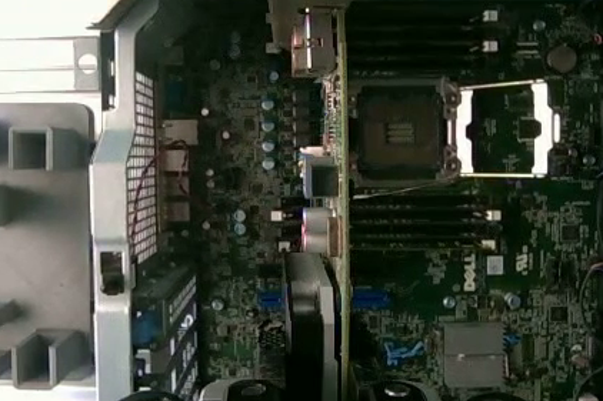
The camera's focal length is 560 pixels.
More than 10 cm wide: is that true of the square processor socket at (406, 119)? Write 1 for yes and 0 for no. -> 0
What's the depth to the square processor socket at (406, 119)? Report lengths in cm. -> 39.3
